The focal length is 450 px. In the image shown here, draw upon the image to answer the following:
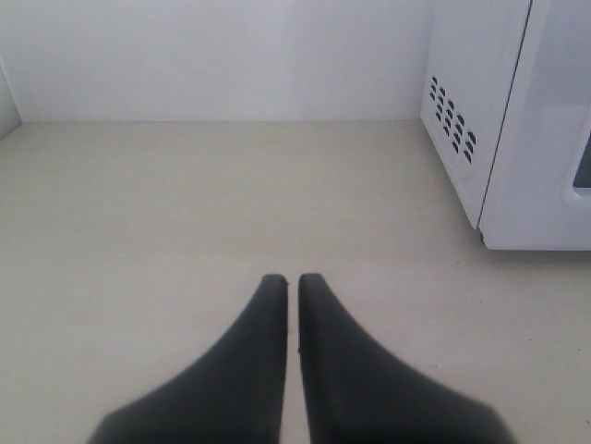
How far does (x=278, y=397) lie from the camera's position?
0.102 metres

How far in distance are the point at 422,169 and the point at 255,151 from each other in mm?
209

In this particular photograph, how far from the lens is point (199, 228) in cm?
44.7

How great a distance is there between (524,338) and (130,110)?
1.874 feet

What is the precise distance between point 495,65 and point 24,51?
23.17 inches

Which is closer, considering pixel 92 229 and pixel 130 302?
pixel 130 302

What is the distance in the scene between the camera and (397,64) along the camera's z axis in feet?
1.973

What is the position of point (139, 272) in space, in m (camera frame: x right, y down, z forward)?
(-0.133, 0.061, 0.394)

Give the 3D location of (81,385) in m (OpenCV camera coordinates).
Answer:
(-0.140, 0.121, 0.303)

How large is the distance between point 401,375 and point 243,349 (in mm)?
26

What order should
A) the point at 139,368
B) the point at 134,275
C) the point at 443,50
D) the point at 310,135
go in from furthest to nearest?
the point at 310,135, the point at 443,50, the point at 134,275, the point at 139,368

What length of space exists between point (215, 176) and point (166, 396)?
479 millimetres

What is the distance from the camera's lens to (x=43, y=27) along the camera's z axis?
0.597 metres

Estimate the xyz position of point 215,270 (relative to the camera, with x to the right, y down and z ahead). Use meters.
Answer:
(-0.068, 0.060, 0.397)

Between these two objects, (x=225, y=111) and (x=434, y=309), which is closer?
(x=434, y=309)

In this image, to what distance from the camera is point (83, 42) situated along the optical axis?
60.6cm

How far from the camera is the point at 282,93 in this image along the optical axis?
63.4 cm

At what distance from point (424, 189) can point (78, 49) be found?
0.483 metres

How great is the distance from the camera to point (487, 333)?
340mm

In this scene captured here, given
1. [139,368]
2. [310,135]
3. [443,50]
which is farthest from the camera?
[310,135]

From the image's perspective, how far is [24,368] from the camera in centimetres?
31.3

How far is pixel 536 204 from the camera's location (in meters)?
0.349

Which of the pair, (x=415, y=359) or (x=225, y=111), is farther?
(x=225, y=111)
